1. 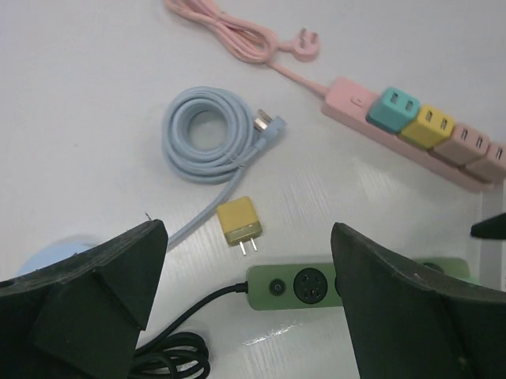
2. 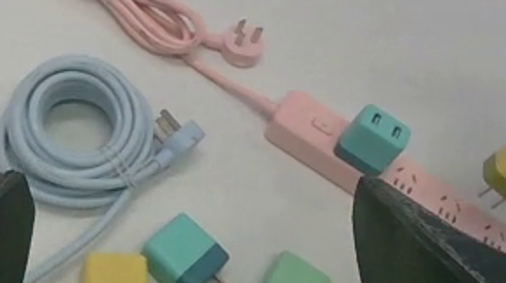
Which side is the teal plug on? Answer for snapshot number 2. Right
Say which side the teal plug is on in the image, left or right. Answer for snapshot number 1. Right
